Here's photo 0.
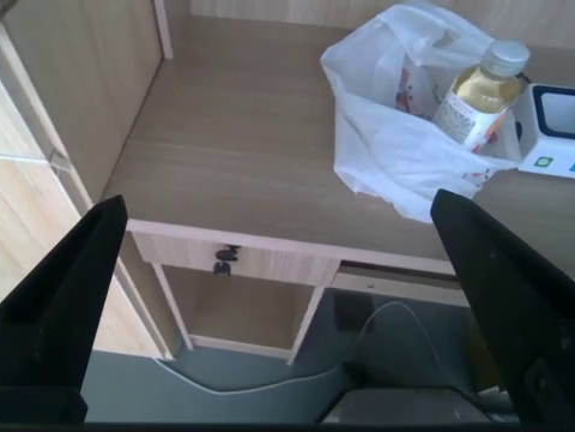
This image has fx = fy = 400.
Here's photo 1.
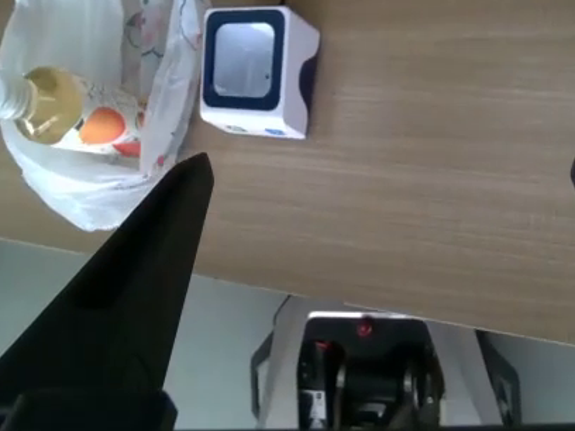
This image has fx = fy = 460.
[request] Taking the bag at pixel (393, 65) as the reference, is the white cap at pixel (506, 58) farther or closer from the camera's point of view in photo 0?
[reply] Closer
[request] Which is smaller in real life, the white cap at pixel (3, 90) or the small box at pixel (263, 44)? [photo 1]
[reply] The white cap
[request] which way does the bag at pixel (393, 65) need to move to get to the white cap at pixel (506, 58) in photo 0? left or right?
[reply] Right
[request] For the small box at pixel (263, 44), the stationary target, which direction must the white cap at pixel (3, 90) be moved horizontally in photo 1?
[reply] Right
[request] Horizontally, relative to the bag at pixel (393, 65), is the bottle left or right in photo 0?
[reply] Right
